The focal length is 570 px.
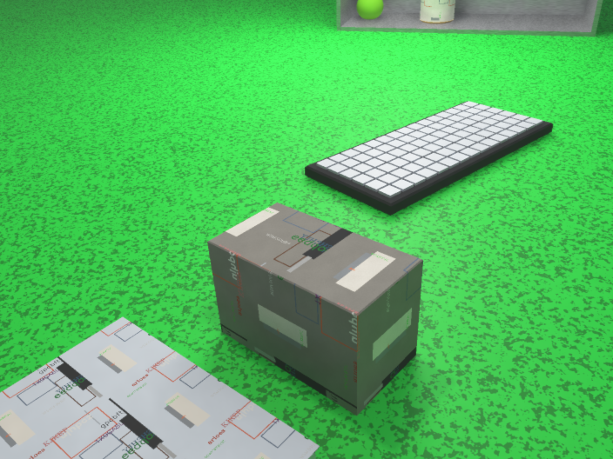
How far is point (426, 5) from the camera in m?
1.24

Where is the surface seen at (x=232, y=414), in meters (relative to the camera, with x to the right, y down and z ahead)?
(-0.042, 0.105, 0.323)

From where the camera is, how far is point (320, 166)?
63.4 cm

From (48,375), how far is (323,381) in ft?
0.57

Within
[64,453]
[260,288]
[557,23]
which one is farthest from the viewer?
[557,23]

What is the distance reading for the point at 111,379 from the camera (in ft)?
1.15

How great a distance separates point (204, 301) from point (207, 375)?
118 mm

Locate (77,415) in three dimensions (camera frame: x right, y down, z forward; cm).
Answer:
(-13.2, 10.7, 32.7)

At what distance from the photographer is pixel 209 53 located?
1157 millimetres

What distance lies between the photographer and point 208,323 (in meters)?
0.44

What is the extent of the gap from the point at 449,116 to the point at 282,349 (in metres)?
0.48

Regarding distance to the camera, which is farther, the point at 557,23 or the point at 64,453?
the point at 557,23

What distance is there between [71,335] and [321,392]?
200 millimetres

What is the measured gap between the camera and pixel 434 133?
696 millimetres

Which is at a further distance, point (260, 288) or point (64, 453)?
point (260, 288)

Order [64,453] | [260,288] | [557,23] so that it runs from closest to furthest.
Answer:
[64,453], [260,288], [557,23]

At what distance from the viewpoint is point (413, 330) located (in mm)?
378

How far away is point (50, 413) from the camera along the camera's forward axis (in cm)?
32.9

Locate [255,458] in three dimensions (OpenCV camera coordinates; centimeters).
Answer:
(-2.7, 12.0, 29.7)

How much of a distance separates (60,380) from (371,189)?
34.6 centimetres

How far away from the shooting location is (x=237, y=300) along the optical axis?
0.39 metres

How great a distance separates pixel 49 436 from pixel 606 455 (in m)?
0.31
